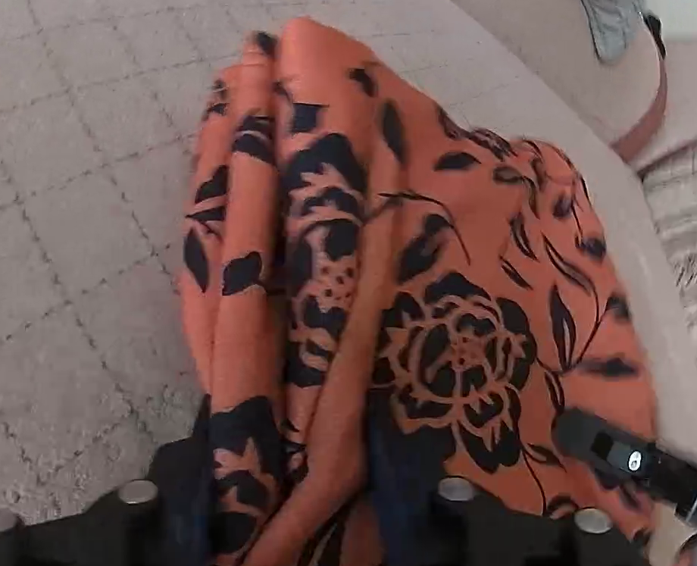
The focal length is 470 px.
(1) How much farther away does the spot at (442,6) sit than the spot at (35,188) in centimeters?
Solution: 34.1 centimeters
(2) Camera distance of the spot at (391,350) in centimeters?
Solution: 13.0 centimeters
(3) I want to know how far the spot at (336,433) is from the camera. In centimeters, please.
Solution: 10.2 centimeters
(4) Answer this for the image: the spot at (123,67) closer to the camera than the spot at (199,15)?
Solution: Yes
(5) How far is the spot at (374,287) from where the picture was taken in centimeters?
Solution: 12.5 centimeters
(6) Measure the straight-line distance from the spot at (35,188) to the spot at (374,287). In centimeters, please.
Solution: 10.1 centimeters
